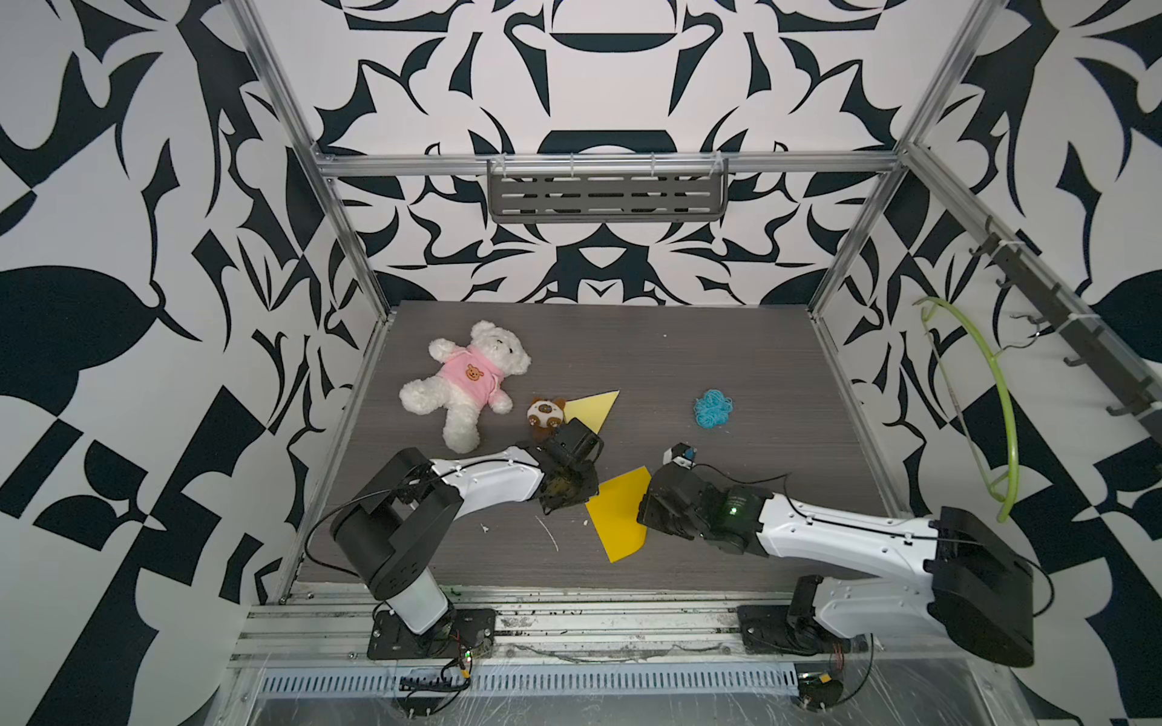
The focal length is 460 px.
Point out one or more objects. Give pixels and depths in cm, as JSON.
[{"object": "turquoise yarn ball", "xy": [712, 410], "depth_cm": 99.9}, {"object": "white perforated cable duct", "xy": [574, 679], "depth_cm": 71.7}]
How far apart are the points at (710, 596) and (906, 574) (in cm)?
42.4
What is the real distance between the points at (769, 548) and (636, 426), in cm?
45.8
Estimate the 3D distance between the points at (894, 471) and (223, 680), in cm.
127.9
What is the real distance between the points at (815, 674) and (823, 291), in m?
0.866
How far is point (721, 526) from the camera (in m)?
0.594
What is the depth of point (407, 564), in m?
0.450
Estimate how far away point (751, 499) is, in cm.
60.3
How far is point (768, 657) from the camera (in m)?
0.732
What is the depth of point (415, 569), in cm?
47.0
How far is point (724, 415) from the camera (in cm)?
99.5
